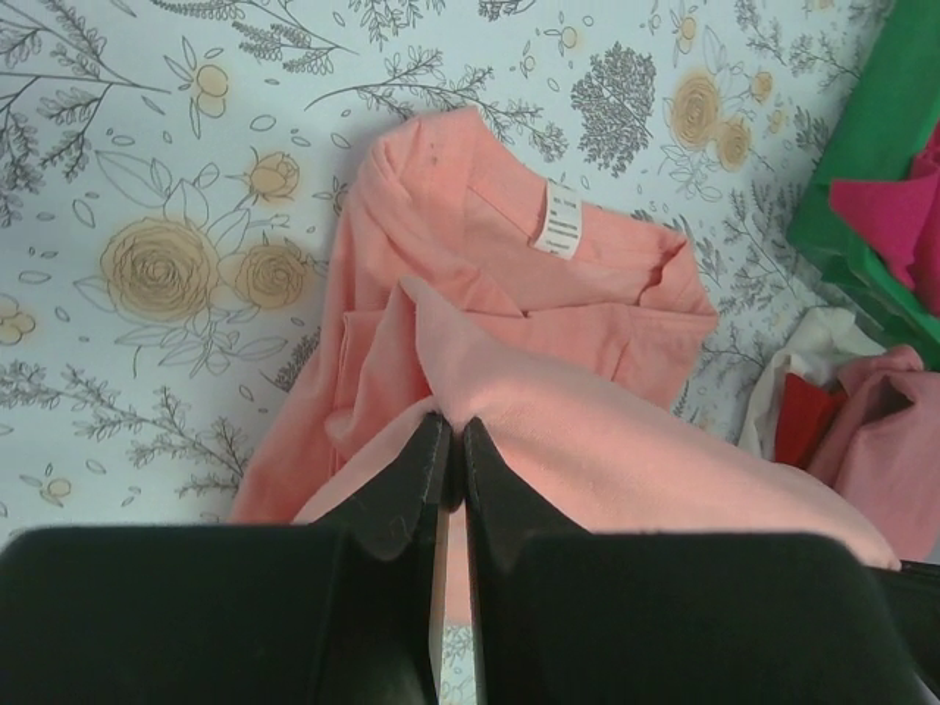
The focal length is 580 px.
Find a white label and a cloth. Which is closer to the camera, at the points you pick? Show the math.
White label: pixel (560, 238), depth ≈ 29.4 cm
Cloth: pixel (827, 338), depth ≈ 43.2 cm
Depths: 29.4 < 43.2
Answer: white label
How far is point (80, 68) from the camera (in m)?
0.186
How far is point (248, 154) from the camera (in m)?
0.218
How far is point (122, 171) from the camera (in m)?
0.200
